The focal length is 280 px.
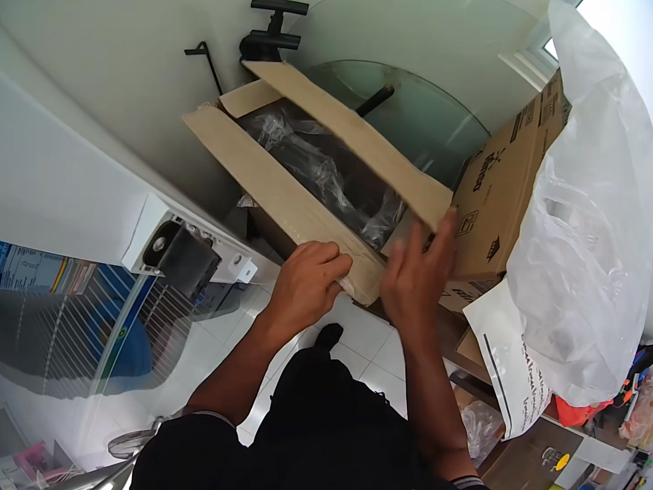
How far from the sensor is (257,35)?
554 millimetres

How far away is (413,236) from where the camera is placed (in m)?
0.39

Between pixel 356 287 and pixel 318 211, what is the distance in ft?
0.45

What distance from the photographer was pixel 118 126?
545mm

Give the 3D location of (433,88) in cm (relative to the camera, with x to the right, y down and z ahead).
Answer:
(27.0, -39.2, 57.0)

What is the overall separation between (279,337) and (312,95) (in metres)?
0.41

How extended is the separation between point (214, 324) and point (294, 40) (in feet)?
4.00

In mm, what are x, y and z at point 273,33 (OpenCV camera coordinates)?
(-137, -548, 545)

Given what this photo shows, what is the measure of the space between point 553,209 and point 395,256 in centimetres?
24.5

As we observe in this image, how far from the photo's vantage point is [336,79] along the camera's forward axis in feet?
2.34

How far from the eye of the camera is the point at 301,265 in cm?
36.8

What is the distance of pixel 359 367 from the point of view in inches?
54.81

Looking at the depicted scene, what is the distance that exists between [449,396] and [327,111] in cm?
50.4

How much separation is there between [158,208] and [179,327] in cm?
48.9

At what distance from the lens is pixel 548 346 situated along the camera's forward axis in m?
0.12

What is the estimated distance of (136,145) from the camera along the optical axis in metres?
0.63

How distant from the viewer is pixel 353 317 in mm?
1384

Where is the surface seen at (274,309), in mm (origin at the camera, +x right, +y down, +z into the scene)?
(-71, 89, 364)
